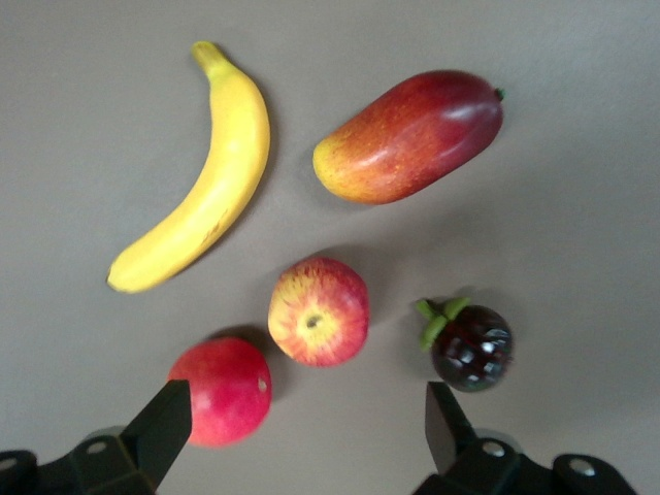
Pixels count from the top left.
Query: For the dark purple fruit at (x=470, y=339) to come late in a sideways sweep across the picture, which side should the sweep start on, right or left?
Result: left
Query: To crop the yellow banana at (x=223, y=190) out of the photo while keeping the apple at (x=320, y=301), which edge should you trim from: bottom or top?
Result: top
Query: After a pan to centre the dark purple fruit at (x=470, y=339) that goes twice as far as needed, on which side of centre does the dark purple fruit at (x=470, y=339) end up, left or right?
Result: left
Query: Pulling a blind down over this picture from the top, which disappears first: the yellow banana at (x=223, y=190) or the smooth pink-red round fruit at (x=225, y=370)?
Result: the yellow banana
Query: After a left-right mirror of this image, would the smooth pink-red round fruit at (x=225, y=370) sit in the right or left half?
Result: right
